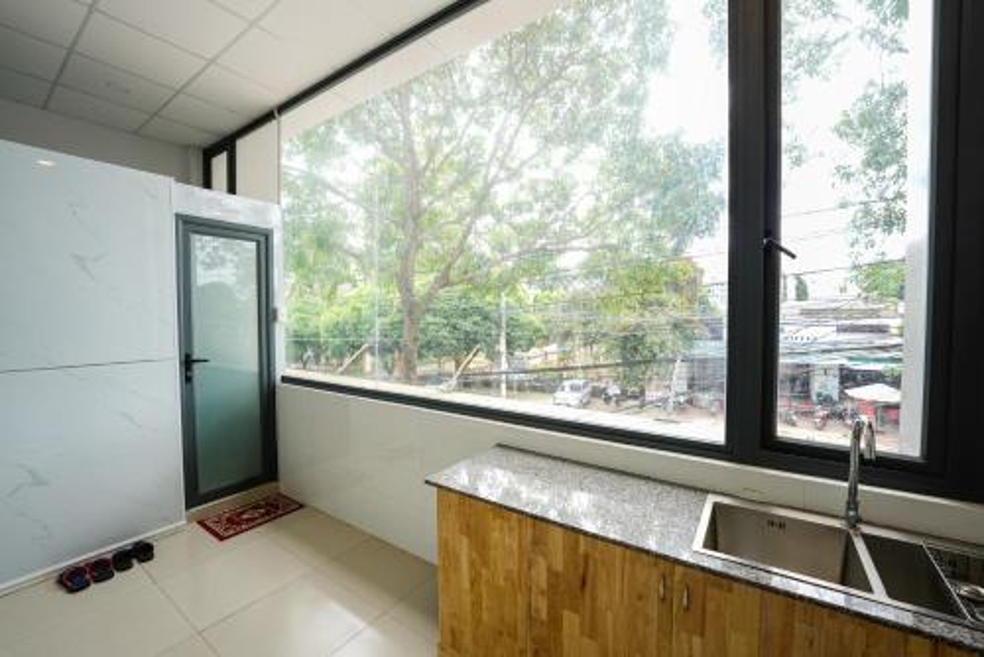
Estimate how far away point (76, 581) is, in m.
2.180
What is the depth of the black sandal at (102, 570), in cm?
226.0
